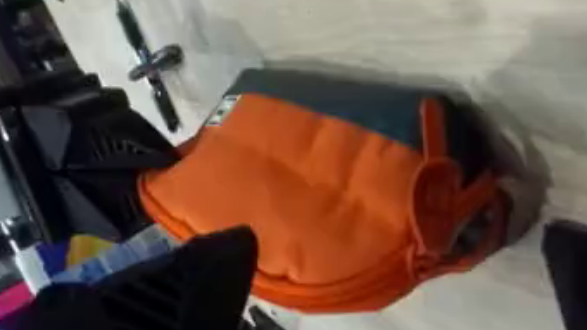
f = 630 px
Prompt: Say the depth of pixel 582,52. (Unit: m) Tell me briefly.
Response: It's about 0.172 meters away.

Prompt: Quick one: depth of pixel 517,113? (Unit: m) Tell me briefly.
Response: About 0.208 meters.

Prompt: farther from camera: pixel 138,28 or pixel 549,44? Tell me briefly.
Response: The more distant is pixel 138,28.

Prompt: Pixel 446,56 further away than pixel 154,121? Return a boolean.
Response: false

